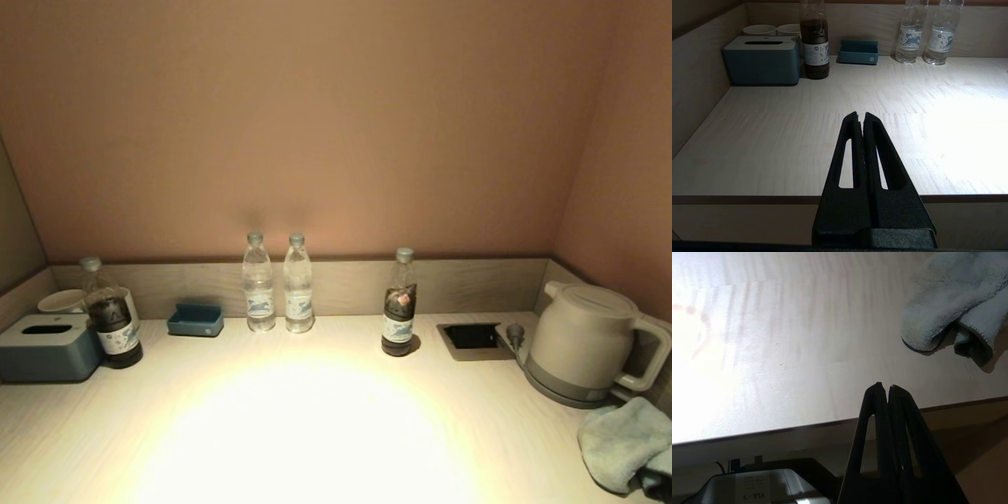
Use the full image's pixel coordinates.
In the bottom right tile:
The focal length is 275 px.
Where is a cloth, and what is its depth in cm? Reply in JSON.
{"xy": [964, 298], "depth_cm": 28.1}
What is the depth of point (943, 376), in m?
0.319
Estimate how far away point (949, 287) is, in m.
0.285
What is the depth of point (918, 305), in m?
0.307
